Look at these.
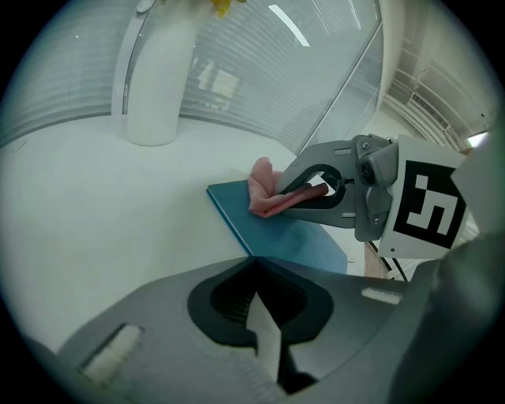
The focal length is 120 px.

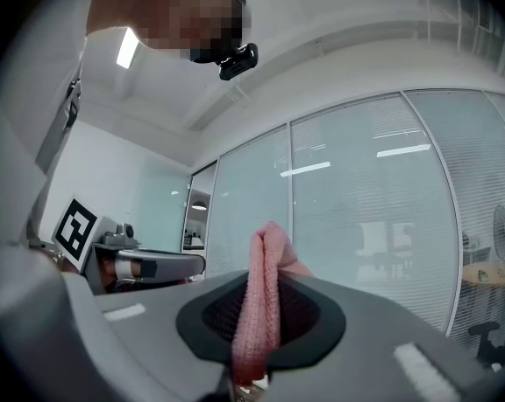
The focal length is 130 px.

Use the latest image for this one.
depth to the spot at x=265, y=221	111 centimetres
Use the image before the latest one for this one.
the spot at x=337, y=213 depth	12 centimetres
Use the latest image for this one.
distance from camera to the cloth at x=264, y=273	10 centimetres
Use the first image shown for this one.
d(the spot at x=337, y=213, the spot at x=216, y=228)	14 centimetres
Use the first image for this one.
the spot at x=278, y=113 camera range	52 centimetres
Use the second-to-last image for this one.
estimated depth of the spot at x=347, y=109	83 centimetres
